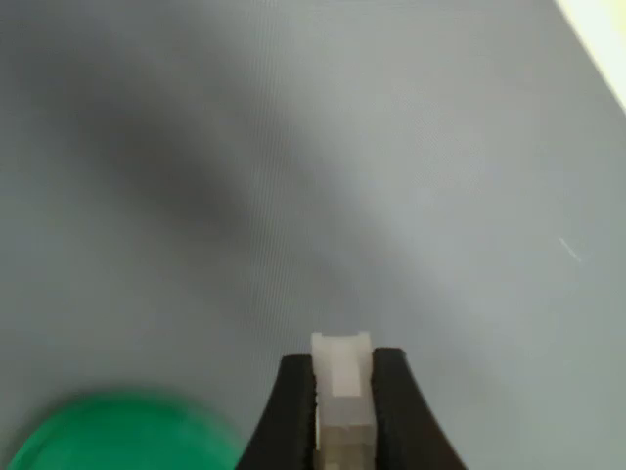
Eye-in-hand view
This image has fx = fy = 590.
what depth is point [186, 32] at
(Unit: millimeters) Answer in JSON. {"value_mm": 168}
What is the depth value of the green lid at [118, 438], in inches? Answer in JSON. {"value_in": 8.4}
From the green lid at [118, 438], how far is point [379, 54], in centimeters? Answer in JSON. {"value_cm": 15.8}
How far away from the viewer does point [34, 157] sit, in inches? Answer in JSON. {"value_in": 7.0}
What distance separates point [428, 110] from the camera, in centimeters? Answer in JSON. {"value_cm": 18.0}
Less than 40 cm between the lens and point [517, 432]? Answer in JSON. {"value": true}
